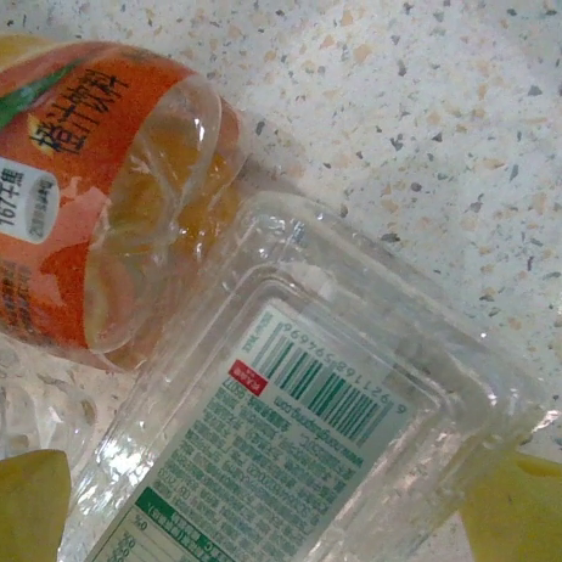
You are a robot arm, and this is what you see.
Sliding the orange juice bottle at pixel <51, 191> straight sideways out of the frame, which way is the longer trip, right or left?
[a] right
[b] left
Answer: [a] right
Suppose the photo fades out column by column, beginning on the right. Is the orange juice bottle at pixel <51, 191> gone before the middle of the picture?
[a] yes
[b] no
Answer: [b] no
